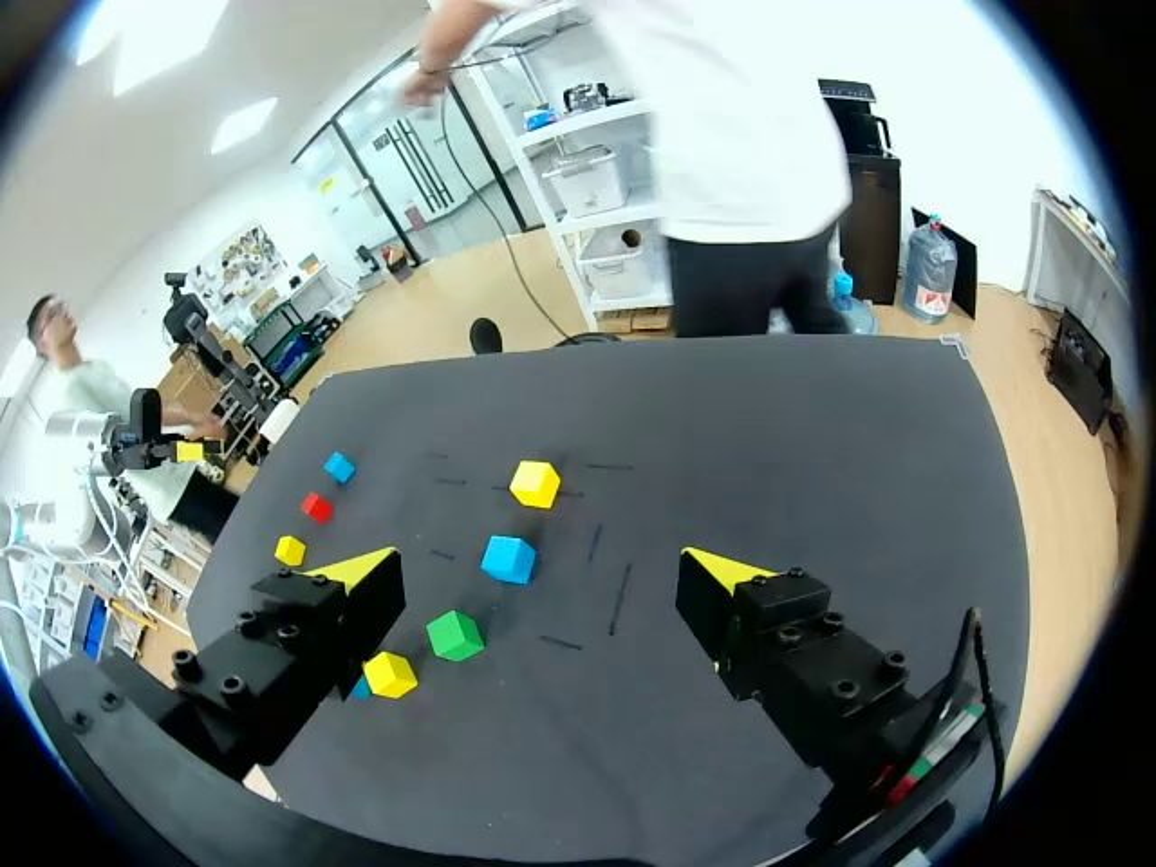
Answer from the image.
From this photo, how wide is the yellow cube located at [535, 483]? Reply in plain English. The width across the yellow cube located at [535, 483] works out to 38 millimeters.
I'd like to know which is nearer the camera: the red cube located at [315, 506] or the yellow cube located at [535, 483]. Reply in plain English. Of the two, the red cube located at [315, 506] and the yellow cube located at [535, 483], the one nearest the camera is the yellow cube.
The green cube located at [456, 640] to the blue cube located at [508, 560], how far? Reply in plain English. Measured point to point, the green cube located at [456, 640] and the blue cube located at [508, 560] are 77 millimeters apart.
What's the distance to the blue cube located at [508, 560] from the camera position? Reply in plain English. The blue cube located at [508, 560] appears at a camera distance of 281 millimeters.
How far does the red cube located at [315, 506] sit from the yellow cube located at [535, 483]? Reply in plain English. Between the yellow cube located at [535, 483] and the red cube located at [315, 506], the distance is 333 millimeters.
